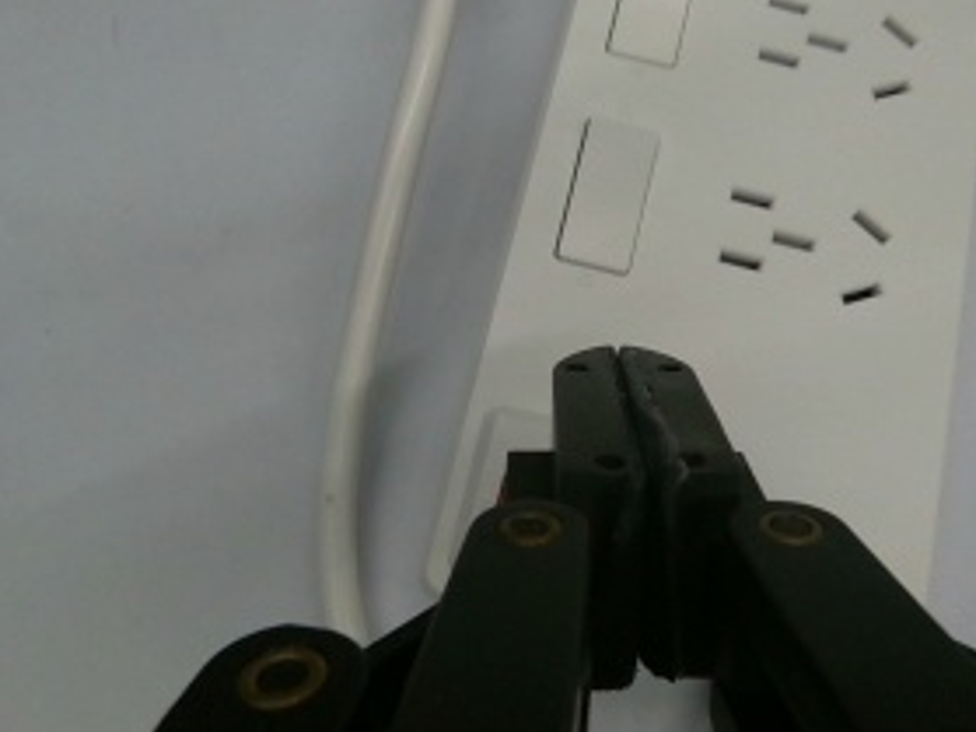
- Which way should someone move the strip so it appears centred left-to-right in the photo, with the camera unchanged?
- Left.
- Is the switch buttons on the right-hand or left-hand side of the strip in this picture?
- Left.
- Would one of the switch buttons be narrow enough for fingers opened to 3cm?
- Yep.
